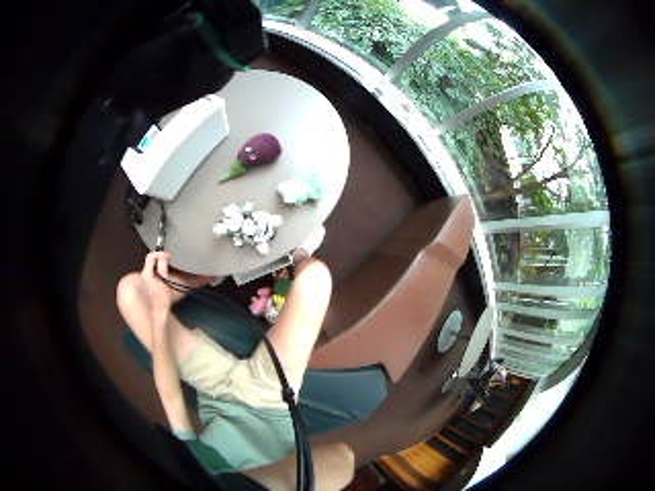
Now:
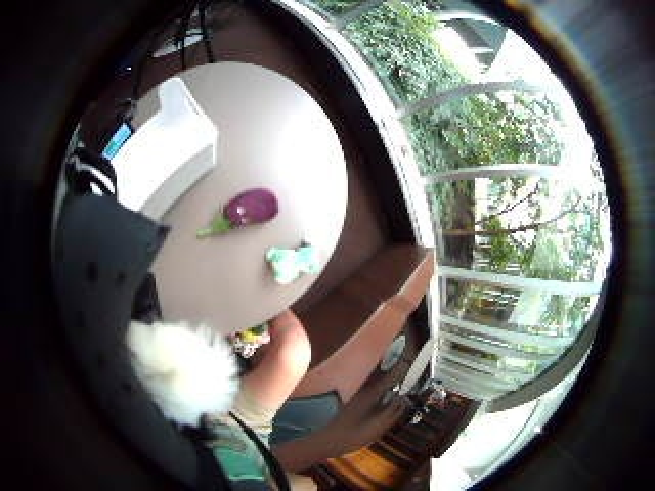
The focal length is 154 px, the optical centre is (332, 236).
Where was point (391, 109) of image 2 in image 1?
[381, 76]
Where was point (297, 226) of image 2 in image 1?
[304, 163]
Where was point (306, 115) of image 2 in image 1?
[294, 88]
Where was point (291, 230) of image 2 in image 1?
[298, 166]
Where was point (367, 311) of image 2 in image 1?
[404, 262]
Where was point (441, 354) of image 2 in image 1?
[501, 331]
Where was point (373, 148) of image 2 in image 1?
[375, 113]
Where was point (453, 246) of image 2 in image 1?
[490, 196]
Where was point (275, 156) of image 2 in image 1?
[275, 118]
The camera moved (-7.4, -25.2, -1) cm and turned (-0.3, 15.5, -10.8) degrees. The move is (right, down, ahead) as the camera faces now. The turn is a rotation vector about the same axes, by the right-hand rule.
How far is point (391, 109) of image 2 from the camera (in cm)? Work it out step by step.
Match in image 1: (381, 76)
Lens distortion: too large to triangulate
Depth ≈ 109.7 cm
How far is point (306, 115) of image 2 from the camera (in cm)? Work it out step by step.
Match in image 1: (294, 88)
Lens distortion: too large to triangulate
Depth ≈ 45.0 cm
